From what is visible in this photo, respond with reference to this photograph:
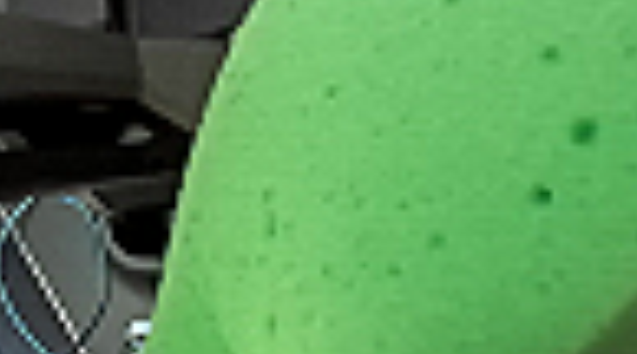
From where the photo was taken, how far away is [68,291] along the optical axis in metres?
0.504

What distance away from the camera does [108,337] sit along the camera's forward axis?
48.3 cm

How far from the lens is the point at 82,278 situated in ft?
1.634

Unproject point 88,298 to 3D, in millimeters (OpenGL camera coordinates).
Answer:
(-208, -110, -495)

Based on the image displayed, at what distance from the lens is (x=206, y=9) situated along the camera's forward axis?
512 mm

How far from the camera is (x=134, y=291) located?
0.474 meters

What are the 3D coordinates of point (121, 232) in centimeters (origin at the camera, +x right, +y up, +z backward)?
(-16.7, -4.7, -46.9)

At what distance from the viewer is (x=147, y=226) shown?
1.591ft

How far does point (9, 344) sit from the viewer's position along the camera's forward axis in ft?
3.128

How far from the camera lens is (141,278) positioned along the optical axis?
0.472 metres

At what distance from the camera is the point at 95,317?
1.589 ft
